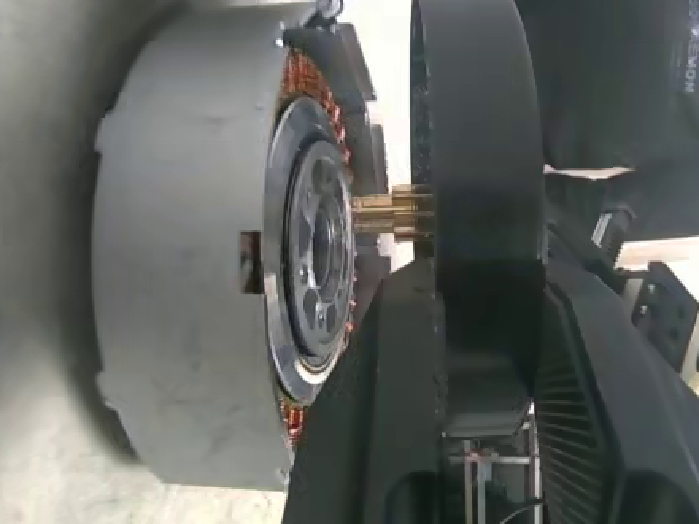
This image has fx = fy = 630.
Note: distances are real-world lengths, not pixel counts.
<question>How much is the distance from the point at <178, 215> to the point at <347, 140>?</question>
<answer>76 mm</answer>
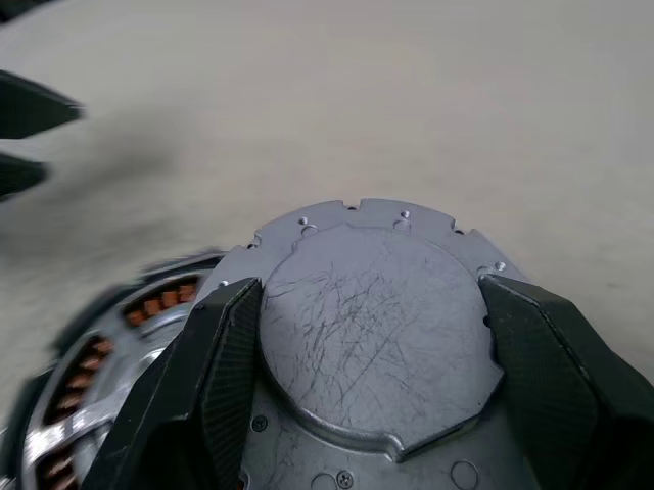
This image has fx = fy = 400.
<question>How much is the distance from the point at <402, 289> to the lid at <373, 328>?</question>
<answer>14 mm</answer>
